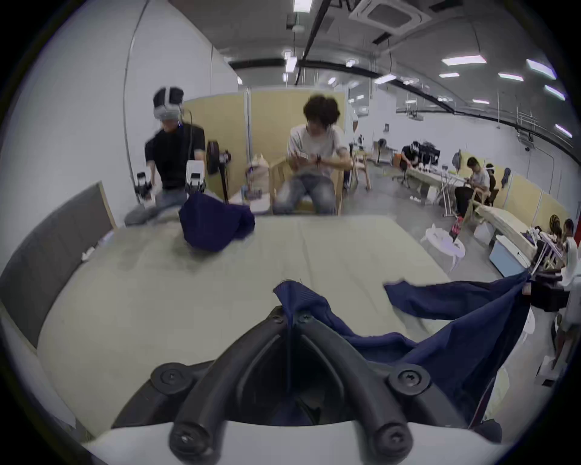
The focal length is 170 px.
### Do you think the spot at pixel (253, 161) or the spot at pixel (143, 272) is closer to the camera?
The spot at pixel (143, 272)

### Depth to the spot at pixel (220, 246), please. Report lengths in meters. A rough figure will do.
Roughly 0.7 meters

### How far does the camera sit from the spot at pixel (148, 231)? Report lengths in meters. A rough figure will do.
Roughly 0.8 meters

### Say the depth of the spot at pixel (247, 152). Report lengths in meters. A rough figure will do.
Roughly 1.7 meters

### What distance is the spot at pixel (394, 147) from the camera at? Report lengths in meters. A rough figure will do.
Roughly 6.1 meters

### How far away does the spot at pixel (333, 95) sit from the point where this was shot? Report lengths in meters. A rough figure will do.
Roughly 1.3 meters

